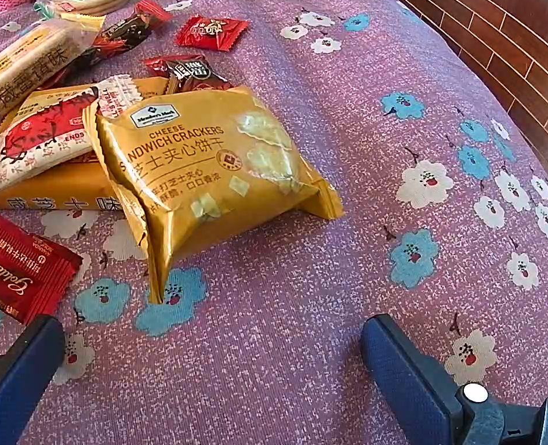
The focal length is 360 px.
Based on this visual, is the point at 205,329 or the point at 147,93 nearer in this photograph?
the point at 205,329

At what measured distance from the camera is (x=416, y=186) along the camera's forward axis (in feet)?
0.479

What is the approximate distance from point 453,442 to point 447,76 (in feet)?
0.682

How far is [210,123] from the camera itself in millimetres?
108

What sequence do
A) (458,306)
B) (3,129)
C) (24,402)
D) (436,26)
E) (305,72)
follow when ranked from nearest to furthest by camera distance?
(24,402)
(458,306)
(3,129)
(305,72)
(436,26)

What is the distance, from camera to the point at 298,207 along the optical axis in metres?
0.136

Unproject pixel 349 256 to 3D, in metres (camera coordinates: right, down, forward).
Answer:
(0.028, 0.012, 0.128)

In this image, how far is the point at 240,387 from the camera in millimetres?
98

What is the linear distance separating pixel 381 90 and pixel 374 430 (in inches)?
6.46

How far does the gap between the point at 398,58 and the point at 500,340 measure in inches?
6.81

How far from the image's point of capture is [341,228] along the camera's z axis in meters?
0.135

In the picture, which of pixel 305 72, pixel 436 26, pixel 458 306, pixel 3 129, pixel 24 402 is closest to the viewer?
pixel 24 402

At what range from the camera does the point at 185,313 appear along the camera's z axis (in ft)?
0.366

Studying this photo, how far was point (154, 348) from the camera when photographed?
0.103m

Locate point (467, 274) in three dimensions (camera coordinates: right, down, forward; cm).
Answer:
(7.5, 2.0, 12.3)

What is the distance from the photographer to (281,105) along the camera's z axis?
171 millimetres

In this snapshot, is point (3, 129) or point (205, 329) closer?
point (205, 329)

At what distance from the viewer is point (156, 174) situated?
0.298 feet

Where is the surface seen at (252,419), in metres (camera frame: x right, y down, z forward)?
(-0.004, 0.057, 0.093)

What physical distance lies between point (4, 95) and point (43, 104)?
0.030 m

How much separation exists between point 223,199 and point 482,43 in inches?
34.11

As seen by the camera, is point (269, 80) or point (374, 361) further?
point (269, 80)

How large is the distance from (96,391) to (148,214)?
0.193 feet
